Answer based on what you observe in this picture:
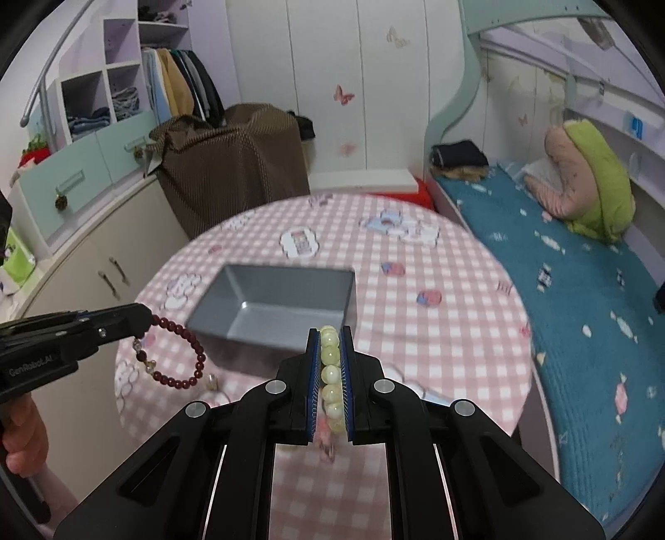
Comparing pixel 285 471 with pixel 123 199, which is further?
pixel 123 199

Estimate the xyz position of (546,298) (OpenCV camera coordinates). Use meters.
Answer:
(0.683, 0.068, 0.586)

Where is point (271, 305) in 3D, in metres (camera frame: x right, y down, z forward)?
(-0.069, 0.036, 0.306)

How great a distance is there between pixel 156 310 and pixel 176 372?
0.431 feet

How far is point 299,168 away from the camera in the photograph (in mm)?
1180

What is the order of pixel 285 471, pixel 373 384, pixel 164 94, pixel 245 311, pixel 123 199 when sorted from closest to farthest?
pixel 373 384 < pixel 285 471 < pixel 245 311 < pixel 123 199 < pixel 164 94

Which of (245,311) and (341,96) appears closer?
(245,311)

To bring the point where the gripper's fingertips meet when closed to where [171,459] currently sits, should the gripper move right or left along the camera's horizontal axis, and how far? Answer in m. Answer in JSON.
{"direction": "left", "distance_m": 0.045}

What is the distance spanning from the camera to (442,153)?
1.224m

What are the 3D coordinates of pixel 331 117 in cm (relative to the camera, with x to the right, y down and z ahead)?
(2.2, -97.3, 136.1)

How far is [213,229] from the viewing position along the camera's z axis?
48.4cm

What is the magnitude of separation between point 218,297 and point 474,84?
175.3cm

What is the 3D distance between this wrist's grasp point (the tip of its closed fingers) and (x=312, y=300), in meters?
0.156

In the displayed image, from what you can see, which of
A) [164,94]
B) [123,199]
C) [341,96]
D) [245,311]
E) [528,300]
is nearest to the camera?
[245,311]

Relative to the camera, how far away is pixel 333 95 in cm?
126.4

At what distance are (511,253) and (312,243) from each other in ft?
2.556

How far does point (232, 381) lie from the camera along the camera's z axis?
0.774 feet

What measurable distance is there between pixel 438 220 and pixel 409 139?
1293 mm

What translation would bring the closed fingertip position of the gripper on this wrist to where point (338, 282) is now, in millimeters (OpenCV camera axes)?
(9, -30, 126)

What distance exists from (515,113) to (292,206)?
173.5 centimetres

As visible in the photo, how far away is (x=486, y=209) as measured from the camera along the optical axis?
3.266 feet

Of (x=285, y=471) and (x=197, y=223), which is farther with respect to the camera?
(x=197, y=223)

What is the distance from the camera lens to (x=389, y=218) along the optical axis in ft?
1.433

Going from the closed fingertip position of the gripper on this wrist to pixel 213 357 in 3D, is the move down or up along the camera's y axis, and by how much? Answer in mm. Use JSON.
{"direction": "down", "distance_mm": 45}

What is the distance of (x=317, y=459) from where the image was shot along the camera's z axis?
0.172 m

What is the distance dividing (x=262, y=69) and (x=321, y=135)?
0.592 meters

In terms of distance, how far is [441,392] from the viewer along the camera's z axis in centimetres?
20.3
